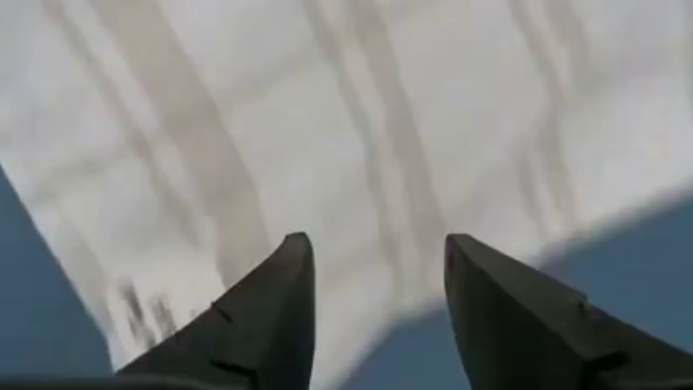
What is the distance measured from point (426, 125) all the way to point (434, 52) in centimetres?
2.6

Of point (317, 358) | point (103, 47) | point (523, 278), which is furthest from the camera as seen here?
point (317, 358)

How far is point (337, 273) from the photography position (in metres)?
0.212

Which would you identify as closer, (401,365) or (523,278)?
(523,278)

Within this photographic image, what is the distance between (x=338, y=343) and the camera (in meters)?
0.223

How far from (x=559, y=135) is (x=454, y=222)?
0.170ft

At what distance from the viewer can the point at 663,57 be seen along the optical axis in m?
0.207

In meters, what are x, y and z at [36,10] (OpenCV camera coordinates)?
(-0.095, -0.056, 0.160)

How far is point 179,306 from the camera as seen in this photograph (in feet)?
0.668

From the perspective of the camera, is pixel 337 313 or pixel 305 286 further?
pixel 337 313

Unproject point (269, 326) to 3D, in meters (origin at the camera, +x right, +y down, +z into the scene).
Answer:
(-0.010, 0.017, 0.070)

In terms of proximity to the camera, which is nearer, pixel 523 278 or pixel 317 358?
pixel 523 278

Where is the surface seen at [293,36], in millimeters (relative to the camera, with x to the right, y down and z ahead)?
(-18, -53, 178)

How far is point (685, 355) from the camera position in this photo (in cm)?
6.5

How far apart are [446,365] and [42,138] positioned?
0.593 ft

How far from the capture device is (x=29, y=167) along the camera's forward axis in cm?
17.5

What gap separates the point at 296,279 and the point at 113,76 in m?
0.120

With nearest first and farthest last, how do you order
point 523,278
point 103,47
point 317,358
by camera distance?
point 523,278
point 103,47
point 317,358

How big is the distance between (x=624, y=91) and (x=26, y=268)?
229 millimetres

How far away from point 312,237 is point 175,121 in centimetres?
6.5

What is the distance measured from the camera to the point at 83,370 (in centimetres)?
20.5

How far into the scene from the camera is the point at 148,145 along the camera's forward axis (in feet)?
0.593

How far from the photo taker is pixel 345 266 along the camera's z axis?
0.695 feet
